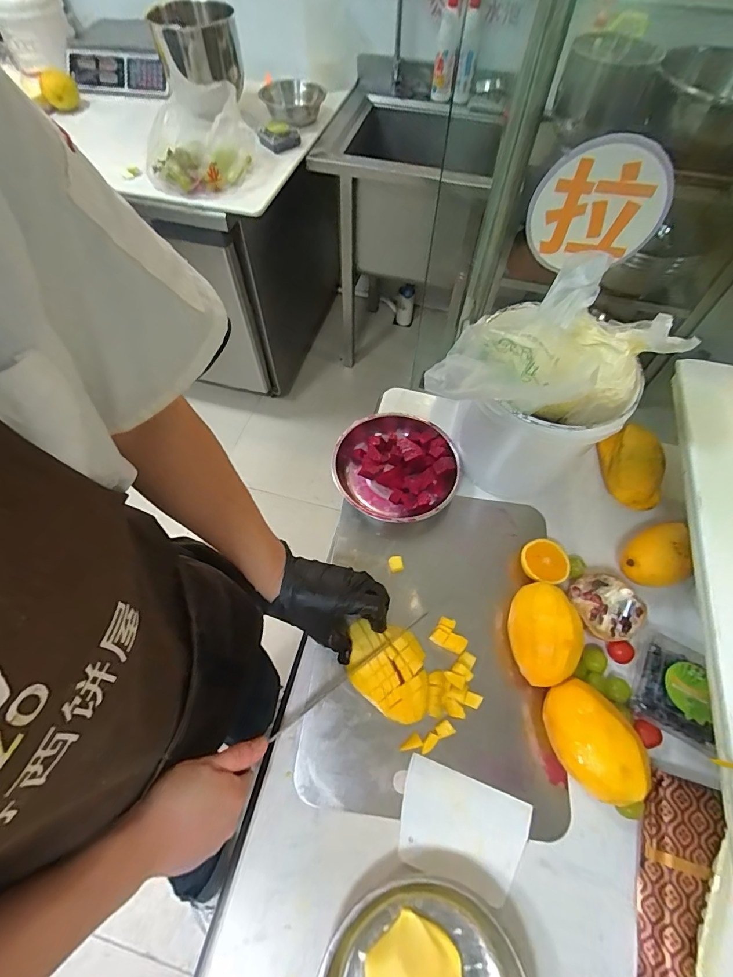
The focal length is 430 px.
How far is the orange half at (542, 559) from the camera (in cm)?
57.6
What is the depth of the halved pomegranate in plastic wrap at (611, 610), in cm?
53.1
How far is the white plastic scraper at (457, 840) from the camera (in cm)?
44.2
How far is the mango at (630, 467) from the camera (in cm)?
62.5
